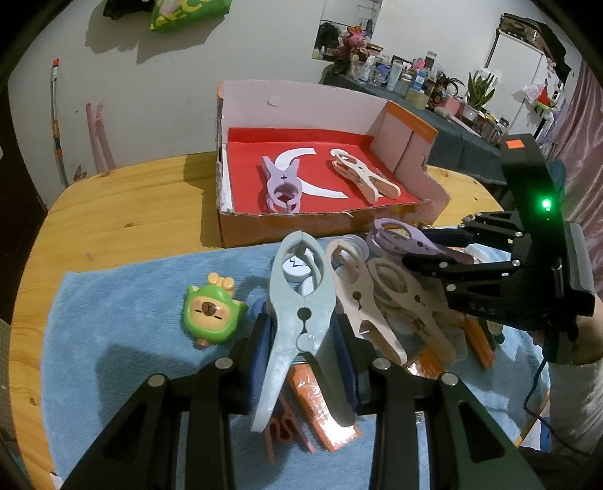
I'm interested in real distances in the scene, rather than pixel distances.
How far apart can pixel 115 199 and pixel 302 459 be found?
1.144 ft

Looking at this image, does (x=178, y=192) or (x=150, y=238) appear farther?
(x=178, y=192)

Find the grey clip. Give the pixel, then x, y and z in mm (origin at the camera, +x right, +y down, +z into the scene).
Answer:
(300, 313), at (-1, 26, 119)

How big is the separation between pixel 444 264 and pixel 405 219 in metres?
0.101

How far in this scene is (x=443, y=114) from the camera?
712mm

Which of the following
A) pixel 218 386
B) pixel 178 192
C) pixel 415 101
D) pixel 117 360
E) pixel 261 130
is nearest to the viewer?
pixel 218 386

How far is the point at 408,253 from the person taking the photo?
0.640ft

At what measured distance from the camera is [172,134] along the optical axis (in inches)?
35.32

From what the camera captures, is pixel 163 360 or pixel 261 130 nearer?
pixel 163 360

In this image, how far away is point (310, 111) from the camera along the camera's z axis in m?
0.304

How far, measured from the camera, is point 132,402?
0.162 ft

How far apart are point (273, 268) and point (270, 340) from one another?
0.040m

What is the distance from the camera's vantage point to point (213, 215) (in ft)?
0.769

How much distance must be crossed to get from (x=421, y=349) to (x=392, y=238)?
105mm

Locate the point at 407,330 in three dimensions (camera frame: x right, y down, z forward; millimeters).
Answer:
(90, 57, 177)

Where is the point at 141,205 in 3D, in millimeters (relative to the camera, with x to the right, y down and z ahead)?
(-195, -70, 226)

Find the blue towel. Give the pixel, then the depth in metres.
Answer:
(113, 320), 0.144 metres

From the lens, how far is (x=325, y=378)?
0.099 m

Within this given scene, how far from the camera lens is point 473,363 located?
6.83 inches
